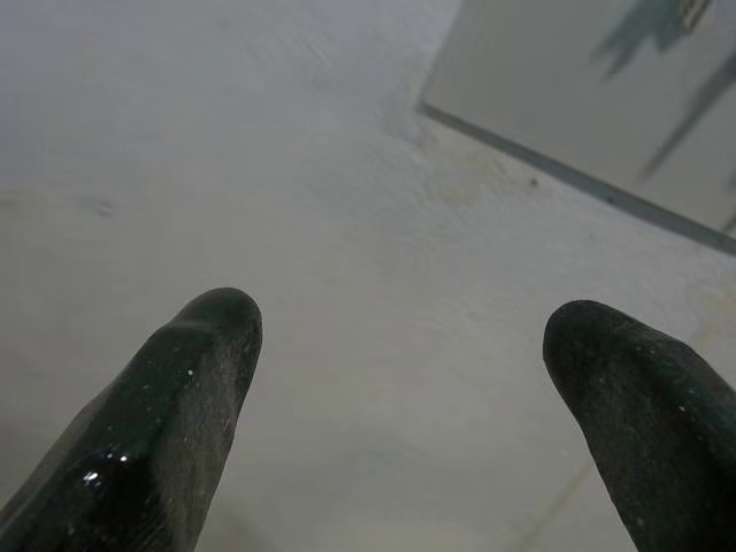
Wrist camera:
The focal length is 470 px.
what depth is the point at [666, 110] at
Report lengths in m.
Around 0.30m.
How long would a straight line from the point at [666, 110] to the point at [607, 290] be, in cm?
I'd say 13cm.
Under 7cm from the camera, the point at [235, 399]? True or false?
False
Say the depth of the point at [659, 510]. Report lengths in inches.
The point at [659, 510] sits about 3in away.
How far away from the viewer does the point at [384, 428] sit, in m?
Around 0.44m.
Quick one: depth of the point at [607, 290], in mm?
I'd say 359mm.
